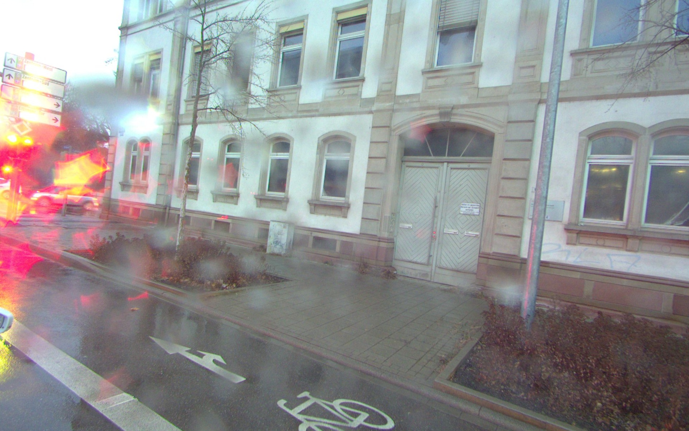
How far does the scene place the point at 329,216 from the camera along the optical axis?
35.9 ft

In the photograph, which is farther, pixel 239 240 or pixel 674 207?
pixel 239 240

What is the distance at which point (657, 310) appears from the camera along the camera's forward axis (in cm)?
676

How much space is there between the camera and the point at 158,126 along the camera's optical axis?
15742 millimetres

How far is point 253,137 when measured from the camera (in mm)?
12797

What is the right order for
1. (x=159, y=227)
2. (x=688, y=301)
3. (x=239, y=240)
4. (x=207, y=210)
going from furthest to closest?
(x=159, y=227) > (x=207, y=210) > (x=239, y=240) > (x=688, y=301)

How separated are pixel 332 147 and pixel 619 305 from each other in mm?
8173

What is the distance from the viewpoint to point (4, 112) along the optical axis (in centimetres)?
1288

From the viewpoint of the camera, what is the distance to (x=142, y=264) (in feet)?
22.5

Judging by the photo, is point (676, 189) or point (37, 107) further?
point (37, 107)

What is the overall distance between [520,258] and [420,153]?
3765mm

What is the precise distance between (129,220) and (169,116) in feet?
16.8

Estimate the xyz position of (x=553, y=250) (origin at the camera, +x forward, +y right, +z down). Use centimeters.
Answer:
(764, 447, 53)

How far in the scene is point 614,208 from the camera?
7.40 m

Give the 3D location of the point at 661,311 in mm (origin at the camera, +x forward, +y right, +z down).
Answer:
(6735, 6003, 1571)

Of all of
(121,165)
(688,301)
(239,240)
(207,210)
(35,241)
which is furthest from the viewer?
(121,165)

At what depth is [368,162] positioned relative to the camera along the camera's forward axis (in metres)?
10.2

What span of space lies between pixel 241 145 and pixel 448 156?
7453mm

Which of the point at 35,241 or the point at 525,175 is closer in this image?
the point at 525,175

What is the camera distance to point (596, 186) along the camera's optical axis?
7586mm

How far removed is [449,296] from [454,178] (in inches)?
126

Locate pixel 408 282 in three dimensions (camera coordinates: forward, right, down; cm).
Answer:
(899, 157, 139)

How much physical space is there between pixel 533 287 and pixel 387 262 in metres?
3.64
